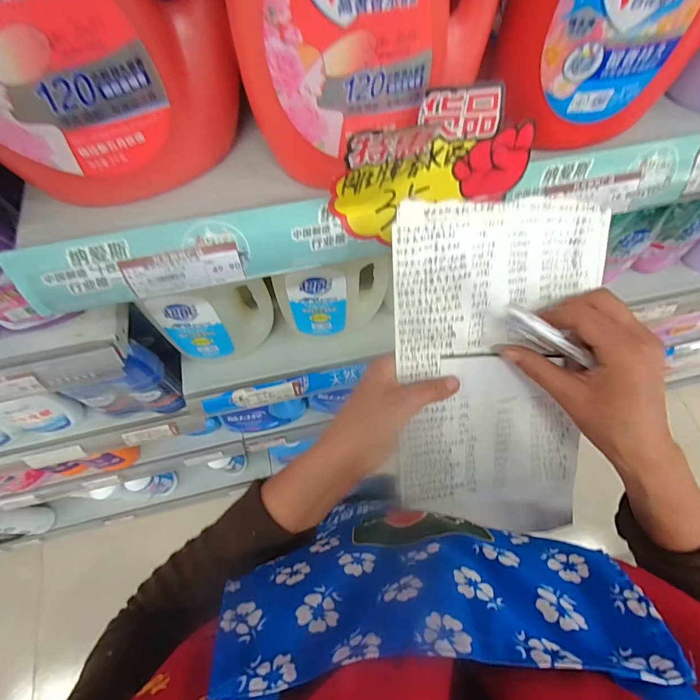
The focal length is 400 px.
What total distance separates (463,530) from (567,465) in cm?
12.8

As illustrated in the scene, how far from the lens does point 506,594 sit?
223 millimetres

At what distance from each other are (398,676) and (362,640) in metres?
0.023

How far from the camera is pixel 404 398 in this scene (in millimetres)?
298

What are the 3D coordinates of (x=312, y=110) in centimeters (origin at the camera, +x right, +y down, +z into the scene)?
(-2.6, -16.7, 27.3)

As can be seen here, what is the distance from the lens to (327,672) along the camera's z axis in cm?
18.1

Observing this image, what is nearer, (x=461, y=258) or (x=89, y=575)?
(x=461, y=258)

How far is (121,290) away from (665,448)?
0.425m

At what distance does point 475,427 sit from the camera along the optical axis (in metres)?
0.339

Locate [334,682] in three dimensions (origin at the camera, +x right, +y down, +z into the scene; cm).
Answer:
(-0.7, 14.4, 17.3)

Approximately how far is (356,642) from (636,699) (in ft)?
0.393

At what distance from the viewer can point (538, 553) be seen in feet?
0.867

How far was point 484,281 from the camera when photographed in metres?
0.306

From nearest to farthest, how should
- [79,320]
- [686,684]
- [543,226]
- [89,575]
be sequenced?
[686,684]
[543,226]
[79,320]
[89,575]

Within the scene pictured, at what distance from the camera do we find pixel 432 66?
26.8cm

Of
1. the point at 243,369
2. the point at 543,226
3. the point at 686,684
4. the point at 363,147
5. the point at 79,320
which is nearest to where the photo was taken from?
the point at 686,684

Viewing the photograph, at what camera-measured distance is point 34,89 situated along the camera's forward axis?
0.789ft

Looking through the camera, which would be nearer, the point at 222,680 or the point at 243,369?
the point at 222,680

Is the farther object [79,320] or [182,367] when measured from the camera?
[182,367]

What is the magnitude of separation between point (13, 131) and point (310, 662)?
0.368 m

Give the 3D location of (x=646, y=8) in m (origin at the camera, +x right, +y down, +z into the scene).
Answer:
(0.196, -0.226, 0.260)

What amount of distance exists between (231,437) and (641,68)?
37.47 inches

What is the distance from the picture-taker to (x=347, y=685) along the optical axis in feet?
0.559
